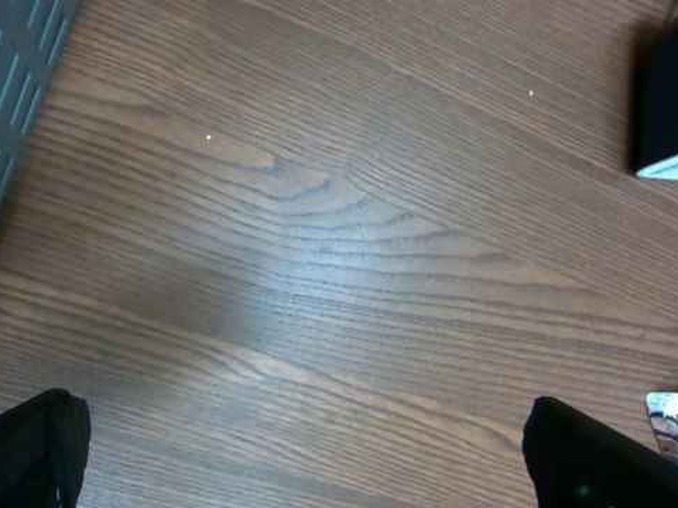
[request] Judging by depth only, is the point at [74, 260] nearer to the viewer than the point at [646, 161]? (yes/no)
[reply] Yes
[request] Which is nearest the camera out of the point at [249, 89] and the point at [639, 131]? Tell me briefly.
[reply] That's the point at [249, 89].
[request] What depth would a depth sensor at the camera report for the point at [510, 433]? Tell me briefly.
[reply] Somewhere near 350 mm.
[request] Guess how far the point at [88, 158] is from the lens. Tell me briefly.
[reply] Its depth is about 259 mm.
[request] From where this photo was taken, how far away is the point at [168, 306]? Tell me briefly.
[reply] I'd estimate 275 mm.
